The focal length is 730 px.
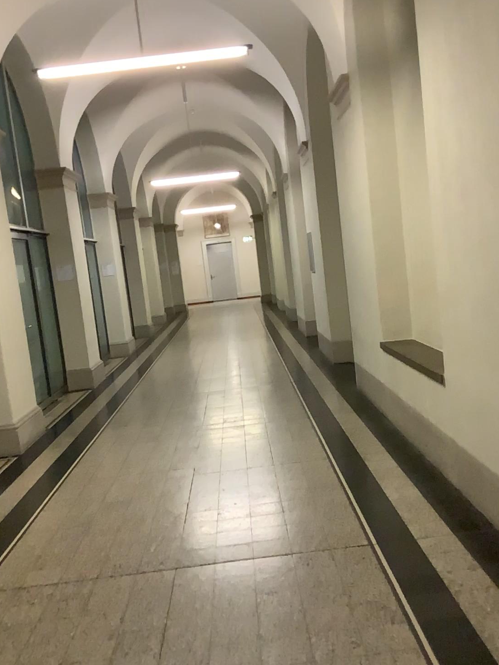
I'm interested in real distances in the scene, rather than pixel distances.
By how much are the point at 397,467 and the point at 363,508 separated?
2.21ft

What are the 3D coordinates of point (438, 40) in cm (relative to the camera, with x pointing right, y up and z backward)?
(99, 152, -380)

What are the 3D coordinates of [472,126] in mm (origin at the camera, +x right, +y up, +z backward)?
(1046, 967, -3400)

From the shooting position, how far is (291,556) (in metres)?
3.71

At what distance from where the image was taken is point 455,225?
384 cm

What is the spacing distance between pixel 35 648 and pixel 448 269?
2.77 metres

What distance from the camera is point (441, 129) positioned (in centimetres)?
387

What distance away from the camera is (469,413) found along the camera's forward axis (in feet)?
13.0

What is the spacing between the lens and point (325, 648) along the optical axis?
9.20 feet

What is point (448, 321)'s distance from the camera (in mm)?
4150

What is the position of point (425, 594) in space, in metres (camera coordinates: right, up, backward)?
(0.76, -1.13, -3.12)

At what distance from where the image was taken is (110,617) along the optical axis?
128 inches

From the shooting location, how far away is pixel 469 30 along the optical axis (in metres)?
3.31

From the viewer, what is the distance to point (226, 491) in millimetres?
4818
